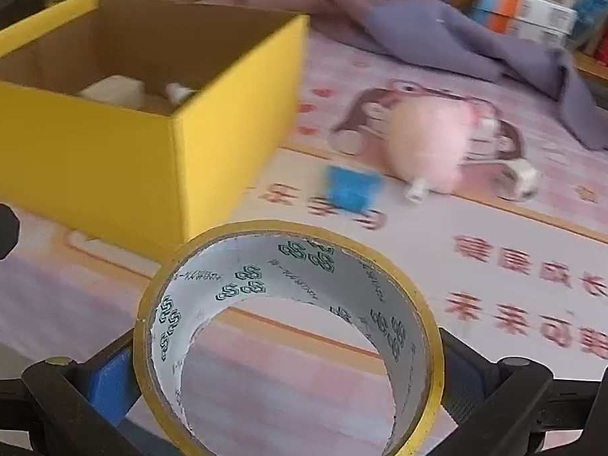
To increase the gap between the pink plush toy located at x=429, y=129 and the yellow-edged tape roll located at x=251, y=258 by moving only the pink plush toy located at x=429, y=129, do I sweep it right or left in the image?
Options: right | left
right
To widen the gap between the yellow-edged tape roll located at x=251, y=258 and the pink plush toy located at x=429, y=129, which way in the picture should the yellow-edged tape roll located at x=251, y=258 be slid, left or right?
Options: left | right
left
If the yellow-edged tape roll located at x=251, y=258 were put where the pink plush toy located at x=429, y=129 is and the pink plush toy located at x=429, y=129 where the yellow-edged tape roll located at x=251, y=258 is, would the pink plush toy located at x=429, y=129 be moving away from the camera?
Options: yes | no
no
